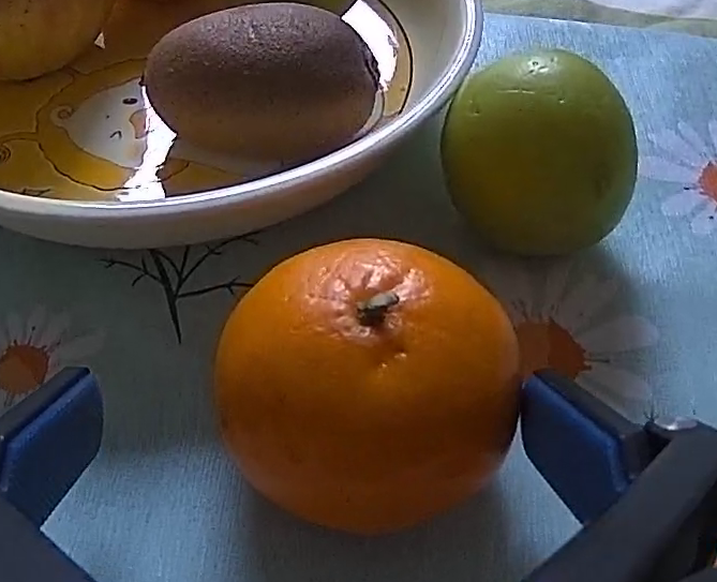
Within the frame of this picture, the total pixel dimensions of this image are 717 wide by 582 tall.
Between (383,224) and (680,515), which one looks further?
(383,224)

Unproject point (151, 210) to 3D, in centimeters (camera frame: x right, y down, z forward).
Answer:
(-4.6, -1.7, 17.2)

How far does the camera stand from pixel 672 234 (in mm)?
225

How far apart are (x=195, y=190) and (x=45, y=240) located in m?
0.045

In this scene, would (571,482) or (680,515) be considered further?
(571,482)

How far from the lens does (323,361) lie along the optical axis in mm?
140

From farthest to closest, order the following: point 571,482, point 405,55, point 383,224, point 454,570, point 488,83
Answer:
point 405,55 → point 383,224 → point 488,83 → point 454,570 → point 571,482

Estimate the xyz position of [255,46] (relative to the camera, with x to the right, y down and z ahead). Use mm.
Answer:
(-27, -66, 207)

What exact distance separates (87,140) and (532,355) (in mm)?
144

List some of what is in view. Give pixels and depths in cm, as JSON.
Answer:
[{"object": "green round apple-like fruit", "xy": [538, 151], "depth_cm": 18.9}, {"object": "stem", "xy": [377, 309], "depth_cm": 14.3}]

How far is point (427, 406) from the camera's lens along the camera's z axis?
0.455ft

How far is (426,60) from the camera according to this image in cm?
24.5

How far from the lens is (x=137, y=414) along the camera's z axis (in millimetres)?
181

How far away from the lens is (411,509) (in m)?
0.146

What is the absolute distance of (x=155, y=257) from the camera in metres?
0.211

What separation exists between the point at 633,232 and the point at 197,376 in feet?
0.425

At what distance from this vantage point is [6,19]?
0.681ft

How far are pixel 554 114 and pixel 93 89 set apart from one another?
0.149 meters
